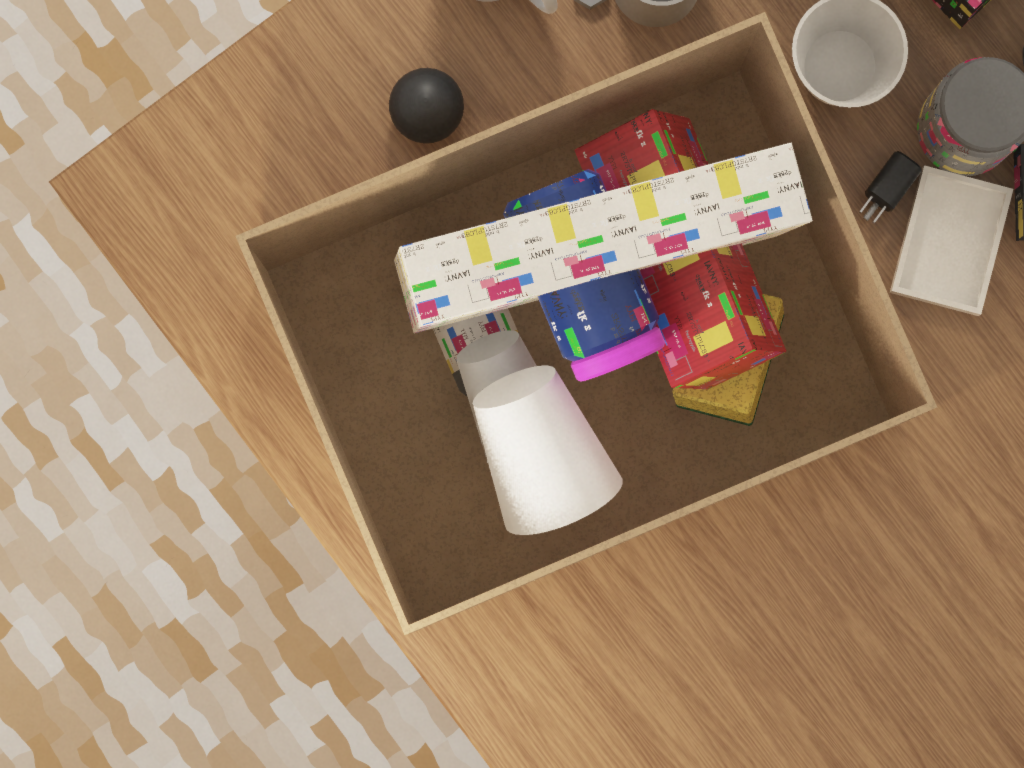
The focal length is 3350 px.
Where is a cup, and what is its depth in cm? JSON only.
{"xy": [542, 452], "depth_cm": 233.6}
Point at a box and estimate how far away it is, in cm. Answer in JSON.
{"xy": [601, 237], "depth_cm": 230.2}
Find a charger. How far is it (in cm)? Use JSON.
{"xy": [891, 184], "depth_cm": 251.5}
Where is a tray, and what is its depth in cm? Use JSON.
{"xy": [951, 240], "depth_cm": 253.9}
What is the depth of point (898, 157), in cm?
251.7
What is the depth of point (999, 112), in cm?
241.9
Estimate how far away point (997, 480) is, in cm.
253.0
